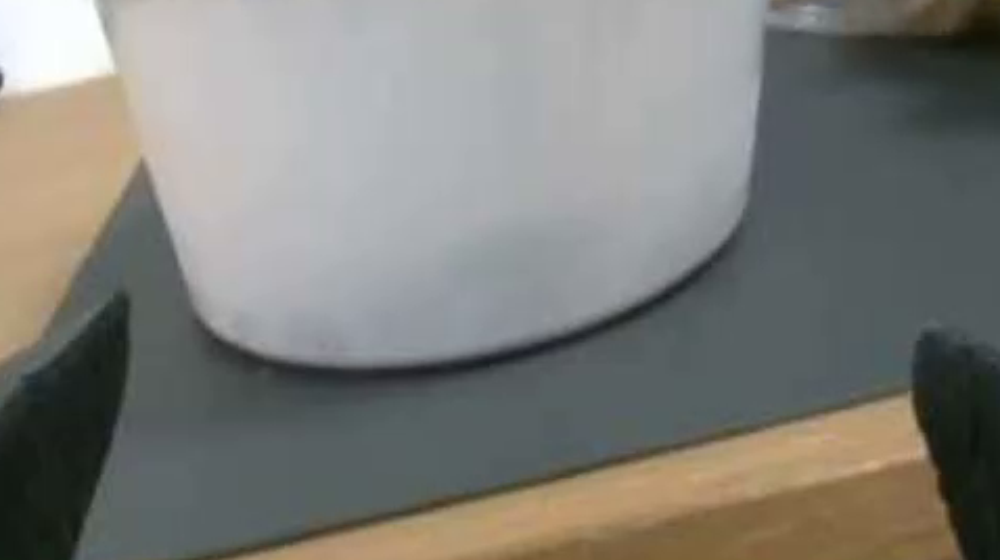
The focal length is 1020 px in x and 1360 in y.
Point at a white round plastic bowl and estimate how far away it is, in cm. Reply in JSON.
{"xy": [442, 92], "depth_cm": 26.6}
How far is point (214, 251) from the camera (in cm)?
30.6
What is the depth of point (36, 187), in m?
0.573
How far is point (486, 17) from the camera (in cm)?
26.0
